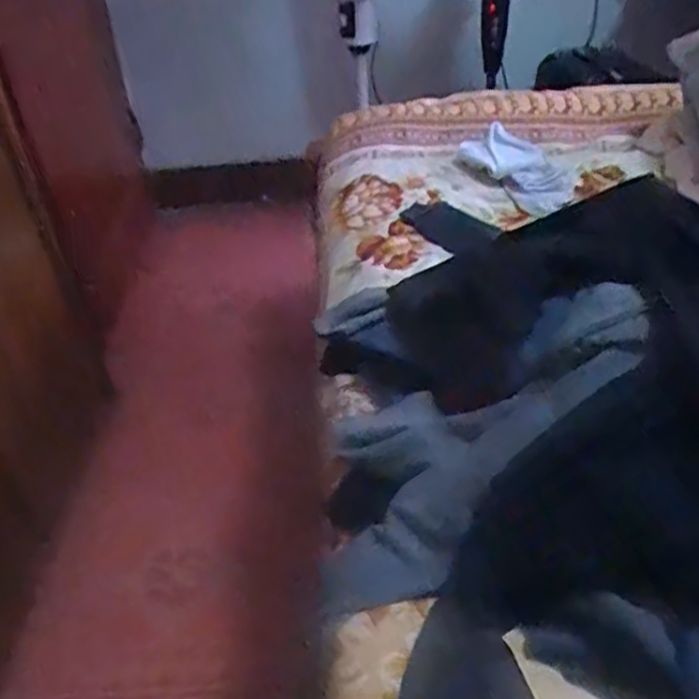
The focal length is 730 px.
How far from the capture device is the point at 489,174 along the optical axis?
110.0cm

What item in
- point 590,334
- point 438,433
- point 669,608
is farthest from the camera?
point 438,433

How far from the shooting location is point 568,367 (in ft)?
1.88

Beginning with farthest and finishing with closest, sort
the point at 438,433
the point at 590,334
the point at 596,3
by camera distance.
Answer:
1. the point at 596,3
2. the point at 438,433
3. the point at 590,334

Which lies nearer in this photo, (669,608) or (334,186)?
(669,608)

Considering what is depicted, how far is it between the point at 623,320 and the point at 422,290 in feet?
1.01

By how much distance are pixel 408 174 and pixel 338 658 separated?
0.74 metres

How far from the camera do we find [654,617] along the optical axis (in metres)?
0.51

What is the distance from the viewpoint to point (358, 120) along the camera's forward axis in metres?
1.31

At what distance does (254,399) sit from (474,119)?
2.016 ft

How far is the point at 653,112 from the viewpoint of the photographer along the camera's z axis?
4.046 ft

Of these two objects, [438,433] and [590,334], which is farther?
[438,433]

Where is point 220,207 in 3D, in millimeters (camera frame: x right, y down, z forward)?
(-410, -452, 2331)

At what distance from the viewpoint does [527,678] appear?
0.54m

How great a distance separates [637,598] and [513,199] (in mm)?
687

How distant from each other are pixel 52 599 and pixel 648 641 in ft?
3.31

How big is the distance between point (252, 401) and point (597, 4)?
144.2 cm

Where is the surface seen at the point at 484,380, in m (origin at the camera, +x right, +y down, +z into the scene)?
(0.117, 0.027, 0.633)

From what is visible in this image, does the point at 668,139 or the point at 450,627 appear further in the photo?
the point at 668,139

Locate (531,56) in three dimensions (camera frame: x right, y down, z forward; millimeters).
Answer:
(464, -746, 1865)

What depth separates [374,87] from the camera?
2052 mm

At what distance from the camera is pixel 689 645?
50.2 centimetres

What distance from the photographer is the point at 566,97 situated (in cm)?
128.6
